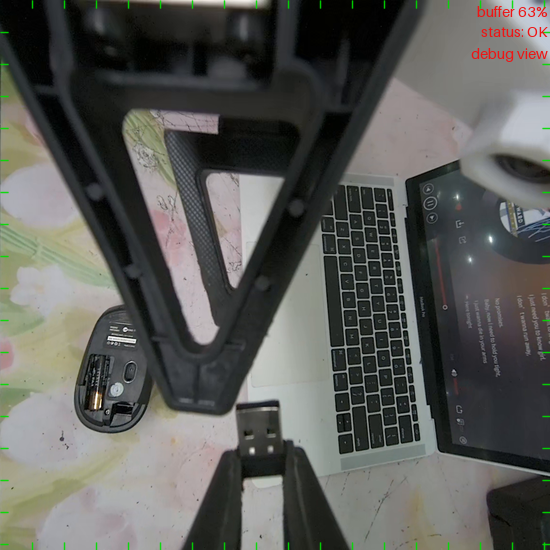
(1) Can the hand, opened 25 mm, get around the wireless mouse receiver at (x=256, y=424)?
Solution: yes
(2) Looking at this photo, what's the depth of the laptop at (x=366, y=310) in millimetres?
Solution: It's roughly 363 mm from the lens.
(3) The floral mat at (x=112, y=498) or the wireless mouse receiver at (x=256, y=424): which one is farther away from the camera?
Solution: Looks like the floral mat.
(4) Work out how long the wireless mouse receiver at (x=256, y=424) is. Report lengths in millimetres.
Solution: It measures roughly 20 mm.
